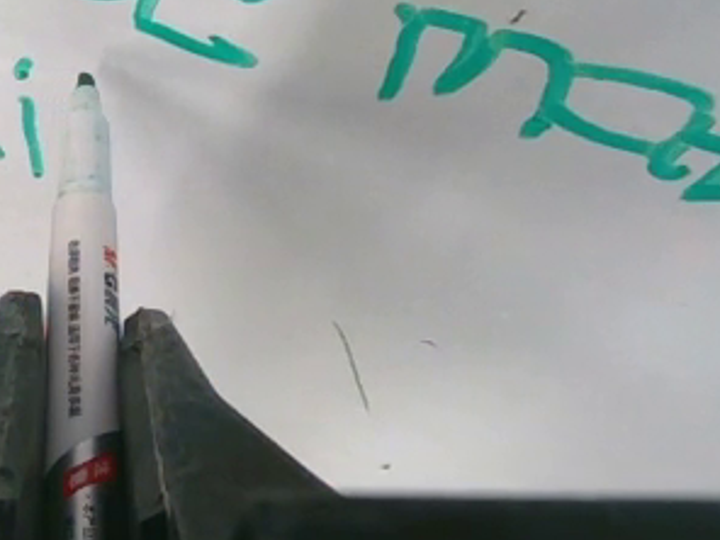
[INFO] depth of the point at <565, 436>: 247 millimeters
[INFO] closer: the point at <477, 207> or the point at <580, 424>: the point at <477, 207>
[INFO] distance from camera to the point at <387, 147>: 185 millimeters
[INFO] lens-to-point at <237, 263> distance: 225 millimeters
